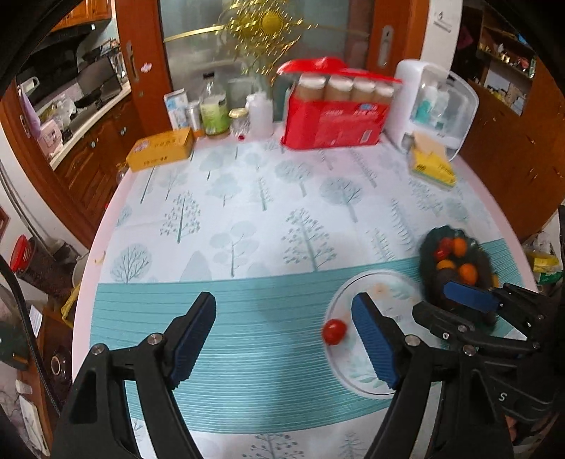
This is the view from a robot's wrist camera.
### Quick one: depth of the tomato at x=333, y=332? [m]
0.248 metres

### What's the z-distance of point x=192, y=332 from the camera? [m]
0.082 metres

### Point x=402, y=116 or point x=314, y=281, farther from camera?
point x=402, y=116

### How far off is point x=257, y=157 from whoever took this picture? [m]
0.485 metres

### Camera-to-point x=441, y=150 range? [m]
0.441 metres

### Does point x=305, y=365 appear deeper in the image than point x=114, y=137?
no

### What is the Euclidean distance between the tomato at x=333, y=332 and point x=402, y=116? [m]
0.552 metres

